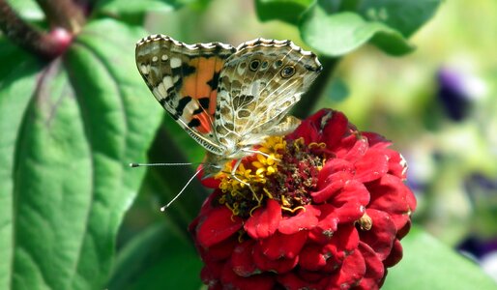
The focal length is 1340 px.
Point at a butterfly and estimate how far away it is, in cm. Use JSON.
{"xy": [226, 91], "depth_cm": 28.9}
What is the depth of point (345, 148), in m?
0.273
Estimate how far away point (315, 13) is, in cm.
31.1
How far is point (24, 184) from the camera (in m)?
0.312
